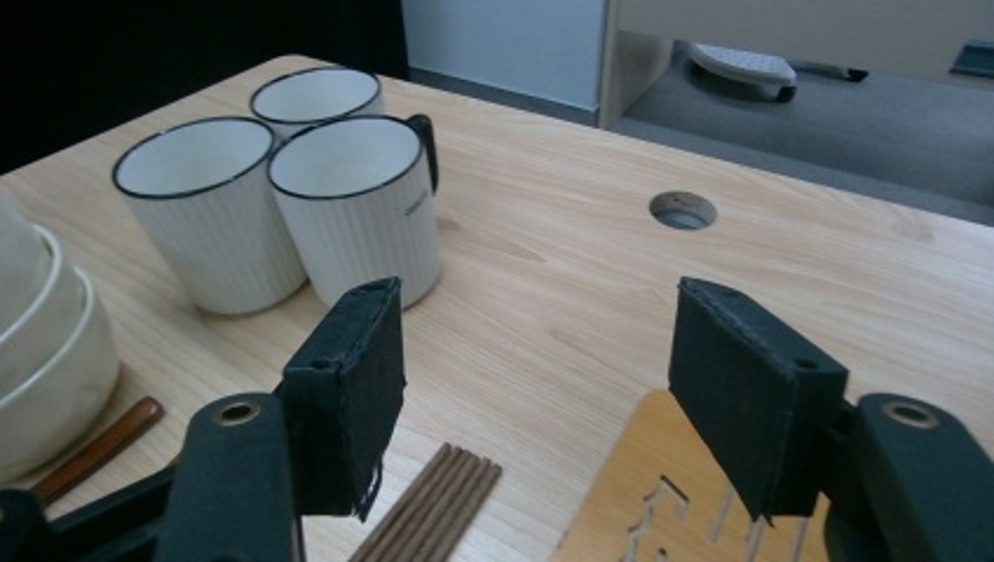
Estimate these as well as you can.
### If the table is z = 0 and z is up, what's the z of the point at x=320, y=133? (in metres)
0.090 meters

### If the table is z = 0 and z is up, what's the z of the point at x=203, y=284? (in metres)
0.031 meters

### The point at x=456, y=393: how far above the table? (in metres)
0.000 meters

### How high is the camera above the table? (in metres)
0.235 meters

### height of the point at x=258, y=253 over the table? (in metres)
0.047 meters

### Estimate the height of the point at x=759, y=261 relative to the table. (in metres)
0.000 meters

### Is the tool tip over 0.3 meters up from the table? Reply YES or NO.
NO

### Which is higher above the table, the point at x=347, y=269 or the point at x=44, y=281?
the point at x=44, y=281

